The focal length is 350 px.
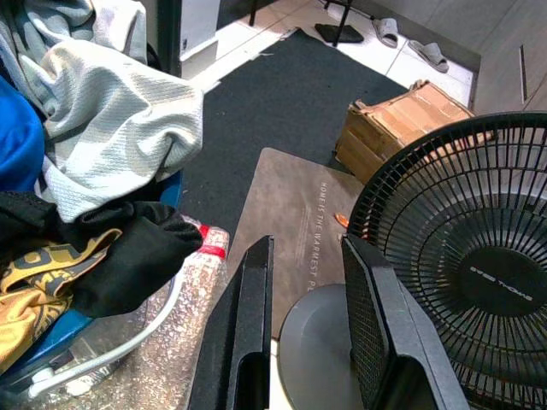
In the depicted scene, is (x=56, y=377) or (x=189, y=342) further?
(x=189, y=342)

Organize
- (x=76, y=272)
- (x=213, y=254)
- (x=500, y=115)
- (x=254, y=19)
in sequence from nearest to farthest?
(x=76, y=272), (x=500, y=115), (x=213, y=254), (x=254, y=19)

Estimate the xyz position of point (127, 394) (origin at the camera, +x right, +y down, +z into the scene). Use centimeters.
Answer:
(-17.8, 23.5, 41.7)

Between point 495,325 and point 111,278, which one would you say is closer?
point 111,278

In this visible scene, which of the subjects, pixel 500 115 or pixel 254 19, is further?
pixel 254 19

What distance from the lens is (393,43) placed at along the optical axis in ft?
5.268

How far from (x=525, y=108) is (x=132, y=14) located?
1.079m

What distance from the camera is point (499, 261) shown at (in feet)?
1.186

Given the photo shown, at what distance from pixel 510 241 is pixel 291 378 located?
48.2 centimetres

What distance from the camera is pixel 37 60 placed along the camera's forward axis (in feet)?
0.723

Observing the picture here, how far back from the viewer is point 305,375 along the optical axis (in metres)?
0.674

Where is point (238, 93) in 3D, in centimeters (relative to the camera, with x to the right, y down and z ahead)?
(-11.2, -34.2, 109.7)

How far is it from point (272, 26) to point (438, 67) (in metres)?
0.793

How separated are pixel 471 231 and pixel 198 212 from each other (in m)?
0.597

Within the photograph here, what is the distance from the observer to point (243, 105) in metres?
1.068

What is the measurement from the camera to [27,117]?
0.632 ft

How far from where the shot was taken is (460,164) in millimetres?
357

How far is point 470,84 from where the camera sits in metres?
1.592

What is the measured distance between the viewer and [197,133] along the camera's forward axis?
8.98 inches

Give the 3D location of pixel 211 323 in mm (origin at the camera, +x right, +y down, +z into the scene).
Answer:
(-14, 28, 80)

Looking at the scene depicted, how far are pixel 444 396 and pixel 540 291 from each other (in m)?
0.377

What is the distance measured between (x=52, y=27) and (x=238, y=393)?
25.3cm

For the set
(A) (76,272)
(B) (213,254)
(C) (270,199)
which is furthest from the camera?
(C) (270,199)
